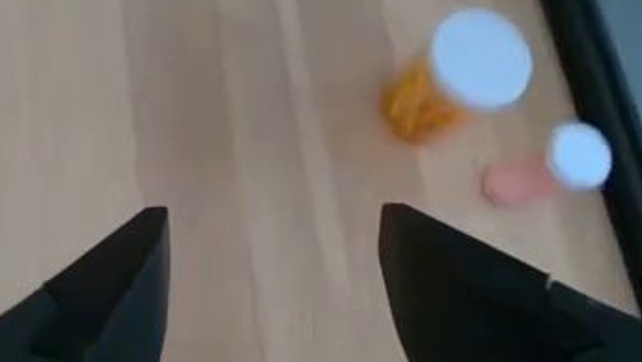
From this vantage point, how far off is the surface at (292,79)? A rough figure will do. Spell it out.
three hundred twelve millimetres

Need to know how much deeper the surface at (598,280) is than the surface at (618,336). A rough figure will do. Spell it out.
two hundred sixty-three millimetres

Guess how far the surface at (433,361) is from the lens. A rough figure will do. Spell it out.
ninety-three millimetres

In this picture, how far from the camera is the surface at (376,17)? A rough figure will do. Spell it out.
three hundred thirty-five millimetres

